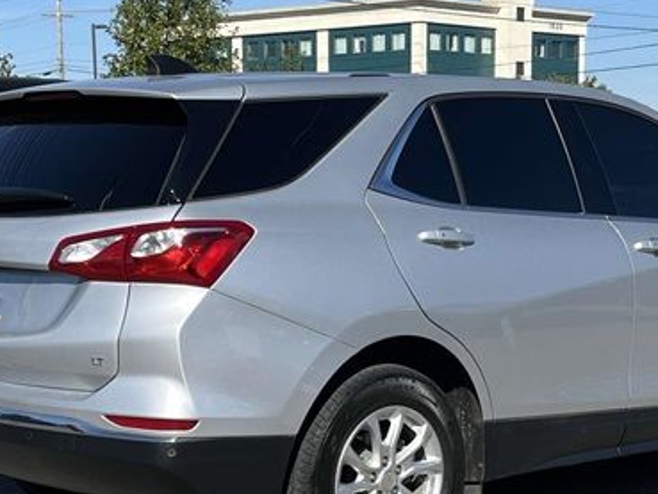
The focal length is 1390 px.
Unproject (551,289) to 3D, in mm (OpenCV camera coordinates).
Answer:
(840, 161, 5222)

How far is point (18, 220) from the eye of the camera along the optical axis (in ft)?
15.5

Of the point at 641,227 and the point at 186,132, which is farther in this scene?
the point at 641,227

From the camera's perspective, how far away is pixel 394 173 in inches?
196

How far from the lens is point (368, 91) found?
201 inches

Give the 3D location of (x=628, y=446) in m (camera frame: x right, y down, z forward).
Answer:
(1.23, 0.82, 5.65)

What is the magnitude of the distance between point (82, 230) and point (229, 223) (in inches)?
18.5

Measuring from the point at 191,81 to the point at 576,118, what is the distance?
1.69 m

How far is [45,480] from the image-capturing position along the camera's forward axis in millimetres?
4651

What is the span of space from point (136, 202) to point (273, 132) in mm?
563

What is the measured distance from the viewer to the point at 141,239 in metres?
4.38

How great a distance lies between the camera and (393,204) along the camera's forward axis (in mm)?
4899

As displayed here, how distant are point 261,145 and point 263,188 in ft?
0.56

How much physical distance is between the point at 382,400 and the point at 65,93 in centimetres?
155

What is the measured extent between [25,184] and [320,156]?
3.35ft

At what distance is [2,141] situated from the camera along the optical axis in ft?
17.1

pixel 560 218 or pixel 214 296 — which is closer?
pixel 214 296

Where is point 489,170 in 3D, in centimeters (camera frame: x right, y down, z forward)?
(61, -29, 530)

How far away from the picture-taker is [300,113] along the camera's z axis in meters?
4.88

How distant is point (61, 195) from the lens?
4.68 meters

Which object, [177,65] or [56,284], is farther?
[177,65]
